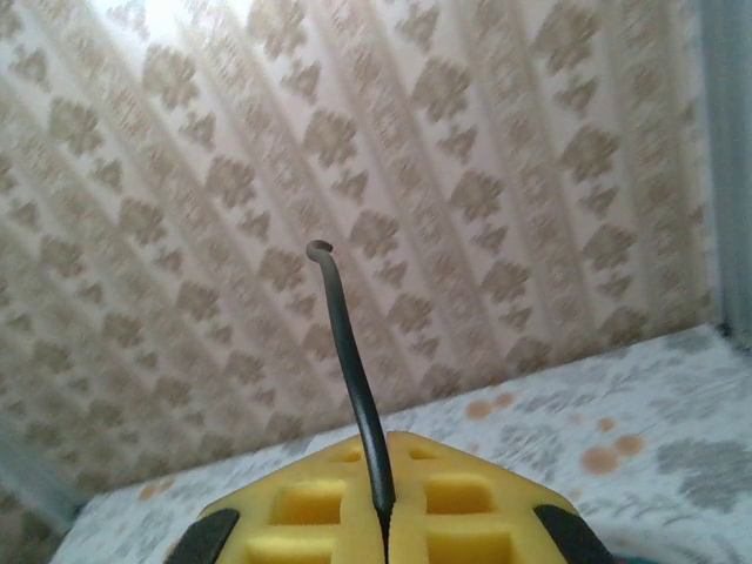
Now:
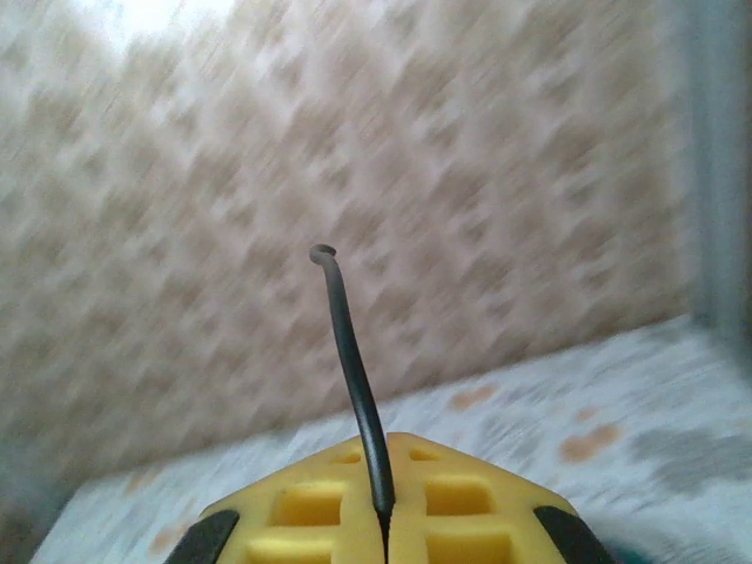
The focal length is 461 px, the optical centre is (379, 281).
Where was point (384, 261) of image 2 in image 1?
[399, 269]
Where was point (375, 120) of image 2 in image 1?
[391, 126]
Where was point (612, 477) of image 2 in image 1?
[638, 490]
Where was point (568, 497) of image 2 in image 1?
[591, 511]
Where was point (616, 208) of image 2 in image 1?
[635, 214]
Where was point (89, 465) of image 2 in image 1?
[101, 476]
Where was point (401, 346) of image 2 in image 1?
[416, 355]
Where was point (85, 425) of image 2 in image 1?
[97, 435]
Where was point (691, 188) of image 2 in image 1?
[713, 193]
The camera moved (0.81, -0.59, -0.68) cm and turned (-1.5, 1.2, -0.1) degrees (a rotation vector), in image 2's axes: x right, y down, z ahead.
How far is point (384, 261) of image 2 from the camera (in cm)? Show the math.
Same point in image 1: (399, 269)
Lens distortion: small
Corrected for the turn = (399, 269) rotated by (1.5, -1.2, 0.1) degrees = (389, 257)
Disparity in x = 389 - 384 = 5 px, too small to triangulate
Estimated depth ~ 64.1 cm
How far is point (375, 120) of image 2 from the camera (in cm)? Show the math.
Same point in image 1: (391, 126)
Lens distortion: small
Corrected for the turn = (391, 126) rotated by (1.5, -1.2, 0.1) degrees = (382, 113)
Disparity in x = 382 - 375 = 7 px, too small to triangulate
Estimated depth ~ 54.6 cm
